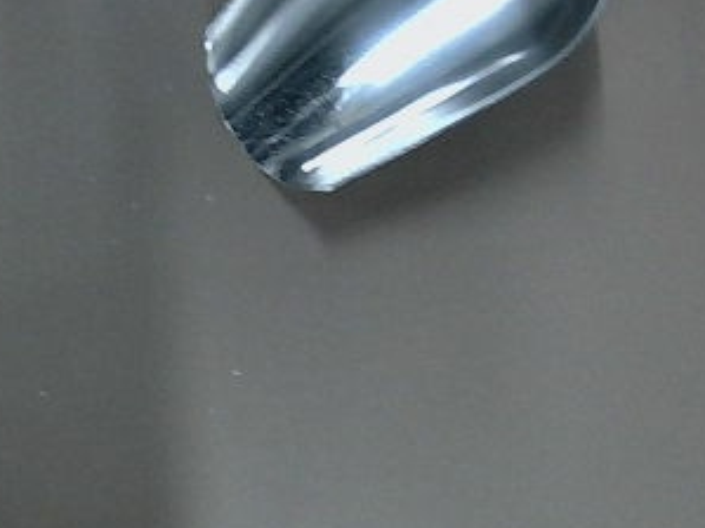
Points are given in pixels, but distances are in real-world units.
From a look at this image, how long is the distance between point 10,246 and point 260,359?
0.331 ft

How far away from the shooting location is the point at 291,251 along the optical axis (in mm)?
393

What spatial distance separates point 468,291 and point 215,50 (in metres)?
0.123

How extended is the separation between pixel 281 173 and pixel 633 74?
0.130 meters

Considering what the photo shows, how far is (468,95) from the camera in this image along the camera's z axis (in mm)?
364

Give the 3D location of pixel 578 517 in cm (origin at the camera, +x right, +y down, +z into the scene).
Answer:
(7.9, 8.9, 39.0)

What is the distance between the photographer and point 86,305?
391 millimetres

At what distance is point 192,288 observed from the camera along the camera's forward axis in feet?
1.286

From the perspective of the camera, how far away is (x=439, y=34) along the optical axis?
1.213 ft

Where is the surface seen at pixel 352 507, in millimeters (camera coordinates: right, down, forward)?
(0, 87, 389)

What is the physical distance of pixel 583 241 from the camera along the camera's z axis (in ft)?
1.293

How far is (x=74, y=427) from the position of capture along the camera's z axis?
1.277 feet

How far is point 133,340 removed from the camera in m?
0.391

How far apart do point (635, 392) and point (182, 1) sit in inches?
8.45

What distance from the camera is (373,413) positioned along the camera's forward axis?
391mm

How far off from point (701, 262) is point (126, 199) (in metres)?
0.206

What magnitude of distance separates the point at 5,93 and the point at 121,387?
0.117 meters

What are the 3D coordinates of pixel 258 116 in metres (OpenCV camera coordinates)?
(-0.033, -0.052, 0.381)
